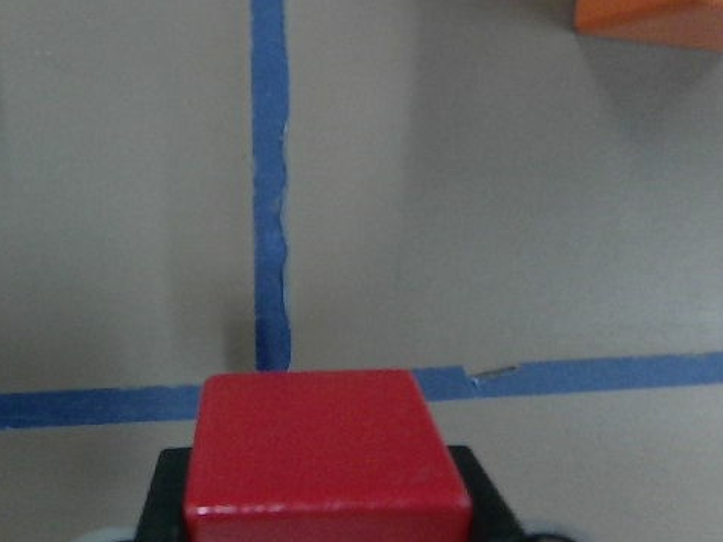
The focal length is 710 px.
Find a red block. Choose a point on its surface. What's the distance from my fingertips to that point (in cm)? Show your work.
Where the fingertips would meet: at (312, 485), depth: about 16.0 cm
Red block: at (326, 489), depth: about 12.9 cm
Ahead = object depth - fingertip depth = 12.9 - 16.0 = -3.1 cm
Right of the fingertips: about 0.0 cm
Down from the fingertips: about -1.0 cm
Straight-line distance = sqrt(ahead^2 + right^2 + down^2) = sqrt((-3.1)^2 + 0.0^2 + (-1.0)^2) = 3.3 cm
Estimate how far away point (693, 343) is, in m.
0.207
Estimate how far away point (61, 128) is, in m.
0.178
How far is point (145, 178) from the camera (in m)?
0.182
